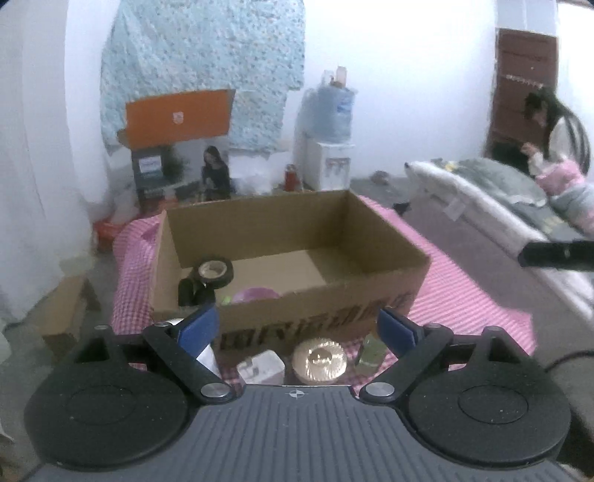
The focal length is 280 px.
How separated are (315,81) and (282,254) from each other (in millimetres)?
1570

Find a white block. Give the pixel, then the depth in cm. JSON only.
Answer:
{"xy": [262, 367], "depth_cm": 24.8}

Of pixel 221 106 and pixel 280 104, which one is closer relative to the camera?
pixel 221 106

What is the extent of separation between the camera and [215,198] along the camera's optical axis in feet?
3.808

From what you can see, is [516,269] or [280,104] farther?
[280,104]

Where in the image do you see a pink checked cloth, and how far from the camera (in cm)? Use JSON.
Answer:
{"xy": [464, 297], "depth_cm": 39.8}

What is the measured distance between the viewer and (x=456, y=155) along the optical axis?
2352mm

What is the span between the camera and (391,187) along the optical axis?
2.039 m

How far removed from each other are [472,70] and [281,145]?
2.043 metres

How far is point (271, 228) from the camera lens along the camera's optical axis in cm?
42.2

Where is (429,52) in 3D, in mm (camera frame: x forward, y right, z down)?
(1684, 1077, -1549)

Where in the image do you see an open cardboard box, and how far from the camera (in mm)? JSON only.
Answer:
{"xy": [371, 237], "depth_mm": 380}

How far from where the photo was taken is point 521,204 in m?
0.656

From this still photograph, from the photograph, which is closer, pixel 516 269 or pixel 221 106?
pixel 516 269

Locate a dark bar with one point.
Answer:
(557,254)

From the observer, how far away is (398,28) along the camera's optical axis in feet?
4.948

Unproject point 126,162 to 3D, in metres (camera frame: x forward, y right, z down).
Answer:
(1.391, -1.033, -0.475)

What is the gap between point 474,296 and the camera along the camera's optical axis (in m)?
0.397

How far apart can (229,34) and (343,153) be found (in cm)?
106.7

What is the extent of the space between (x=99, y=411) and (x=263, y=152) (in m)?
1.849

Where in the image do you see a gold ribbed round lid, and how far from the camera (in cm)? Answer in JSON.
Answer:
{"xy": [319, 362], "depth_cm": 26.5}

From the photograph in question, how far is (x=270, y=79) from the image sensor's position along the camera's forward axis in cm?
150.5
